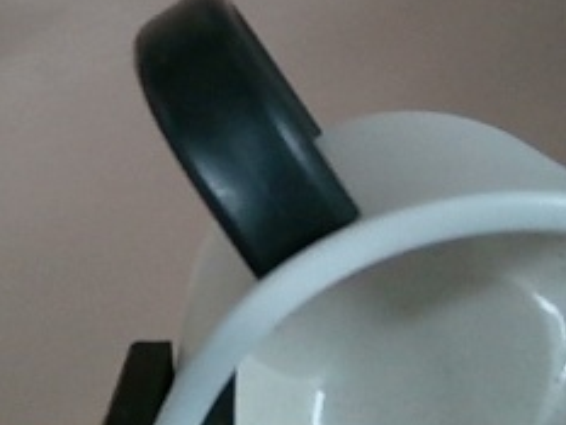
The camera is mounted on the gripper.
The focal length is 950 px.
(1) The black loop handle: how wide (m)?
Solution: 0.017 m.
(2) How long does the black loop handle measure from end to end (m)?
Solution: 0.036 m.
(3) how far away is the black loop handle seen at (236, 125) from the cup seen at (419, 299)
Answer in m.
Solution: 0.092 m.
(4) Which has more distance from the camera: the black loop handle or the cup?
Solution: The cup.
